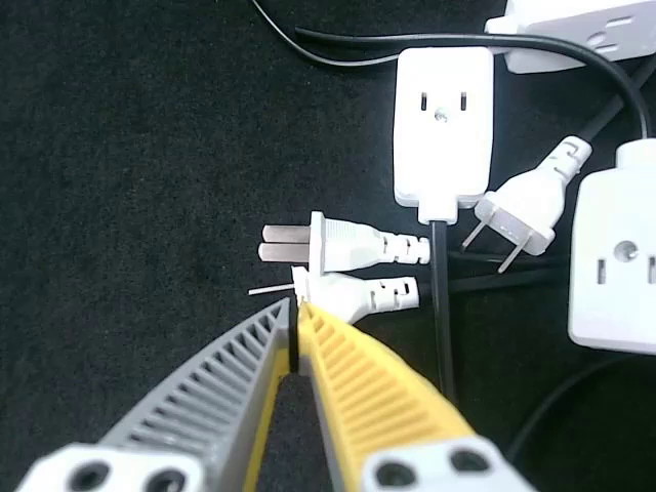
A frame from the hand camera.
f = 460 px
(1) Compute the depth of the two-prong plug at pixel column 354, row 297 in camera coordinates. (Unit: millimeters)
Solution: It's roughly 136 millimeters from the lens.
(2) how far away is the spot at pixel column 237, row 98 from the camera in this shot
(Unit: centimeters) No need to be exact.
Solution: Maybe 18 centimeters.
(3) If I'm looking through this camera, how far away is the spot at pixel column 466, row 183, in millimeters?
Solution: 135 millimeters, roughly.
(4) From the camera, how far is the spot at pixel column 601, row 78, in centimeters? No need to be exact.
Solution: Roughly 16 centimeters from the viewpoint.
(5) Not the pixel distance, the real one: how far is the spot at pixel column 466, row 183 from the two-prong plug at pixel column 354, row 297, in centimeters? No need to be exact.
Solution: 5 centimeters
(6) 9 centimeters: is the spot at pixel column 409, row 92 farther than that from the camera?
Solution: Yep.
